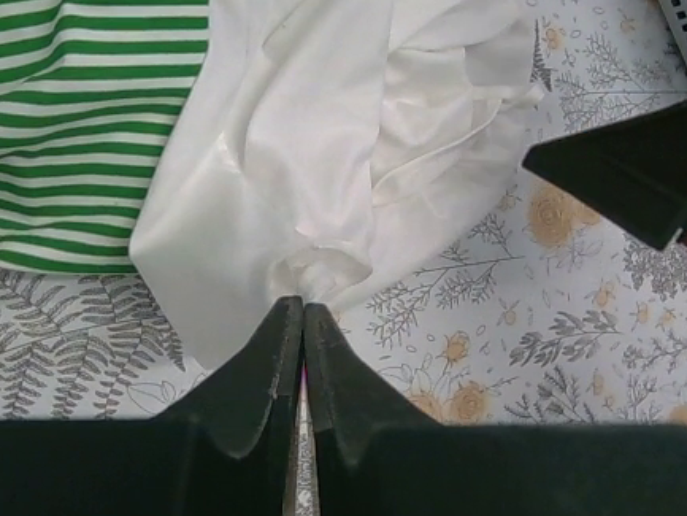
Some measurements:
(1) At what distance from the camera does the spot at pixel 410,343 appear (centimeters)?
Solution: 37.8
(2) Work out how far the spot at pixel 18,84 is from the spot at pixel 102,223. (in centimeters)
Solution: 6.4
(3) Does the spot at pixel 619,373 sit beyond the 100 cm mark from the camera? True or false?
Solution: false
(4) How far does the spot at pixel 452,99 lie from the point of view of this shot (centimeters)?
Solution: 34.5
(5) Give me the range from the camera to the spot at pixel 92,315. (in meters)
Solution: 0.289
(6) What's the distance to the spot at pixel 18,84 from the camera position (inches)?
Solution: 8.7
